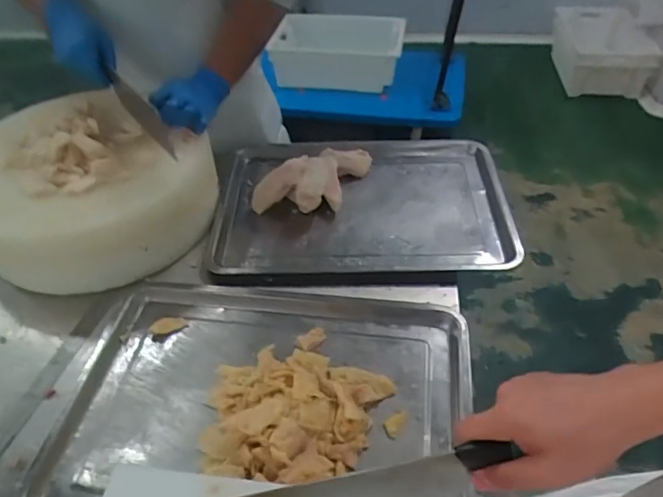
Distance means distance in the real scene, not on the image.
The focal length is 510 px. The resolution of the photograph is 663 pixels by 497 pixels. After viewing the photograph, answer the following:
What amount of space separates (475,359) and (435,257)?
88.4cm

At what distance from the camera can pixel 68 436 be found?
612mm

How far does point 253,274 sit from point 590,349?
1.293 metres

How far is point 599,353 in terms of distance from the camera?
1.618m

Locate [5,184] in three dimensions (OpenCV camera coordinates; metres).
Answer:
(-0.476, -0.093, 0.748)

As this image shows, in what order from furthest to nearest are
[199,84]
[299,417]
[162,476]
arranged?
[199,84]
[299,417]
[162,476]

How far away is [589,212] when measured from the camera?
2146mm

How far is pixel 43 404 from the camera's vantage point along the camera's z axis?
25.60 inches

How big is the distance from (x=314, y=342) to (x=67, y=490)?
0.328 metres

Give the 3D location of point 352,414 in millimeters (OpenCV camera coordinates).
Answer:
(24, 189, 581)

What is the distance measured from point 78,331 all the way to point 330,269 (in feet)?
1.206

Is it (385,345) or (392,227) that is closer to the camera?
(385,345)

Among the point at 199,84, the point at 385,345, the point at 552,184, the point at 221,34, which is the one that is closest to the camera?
the point at 385,345

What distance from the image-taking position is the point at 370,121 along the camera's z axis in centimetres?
288.1

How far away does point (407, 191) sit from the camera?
0.925 m

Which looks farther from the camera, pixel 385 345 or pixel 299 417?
pixel 385 345

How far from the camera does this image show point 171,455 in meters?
0.592

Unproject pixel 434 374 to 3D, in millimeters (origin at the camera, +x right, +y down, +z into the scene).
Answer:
(129, 159, 646)

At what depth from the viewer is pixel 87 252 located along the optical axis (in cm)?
74.0

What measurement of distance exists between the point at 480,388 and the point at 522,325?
31.9 centimetres

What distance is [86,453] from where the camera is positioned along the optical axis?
59.7 cm

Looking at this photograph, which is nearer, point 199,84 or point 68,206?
point 68,206

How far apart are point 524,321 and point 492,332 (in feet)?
0.419
